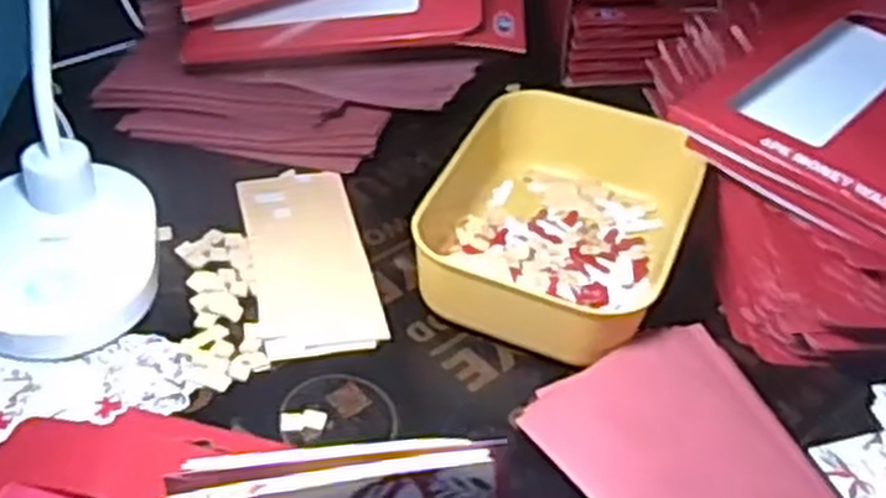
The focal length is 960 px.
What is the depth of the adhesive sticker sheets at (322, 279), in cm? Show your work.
Opposite edges: (299, 173), (326, 357)
True size ≈ 11.6 cm
Apparent size = √((326 - 299)² + (357 - 173)²) = 186 px
Depth = focal length × true size / apparent size = 960 × 11.6 / 186 = 59.9 cm
